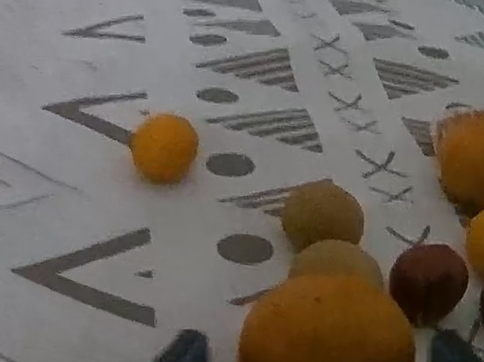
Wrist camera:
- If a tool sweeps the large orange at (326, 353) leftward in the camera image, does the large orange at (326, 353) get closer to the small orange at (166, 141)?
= yes
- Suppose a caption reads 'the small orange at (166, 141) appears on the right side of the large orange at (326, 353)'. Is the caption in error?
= yes
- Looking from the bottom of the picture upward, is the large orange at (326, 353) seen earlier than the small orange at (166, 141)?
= yes
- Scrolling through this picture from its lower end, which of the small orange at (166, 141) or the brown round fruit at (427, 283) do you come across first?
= the brown round fruit
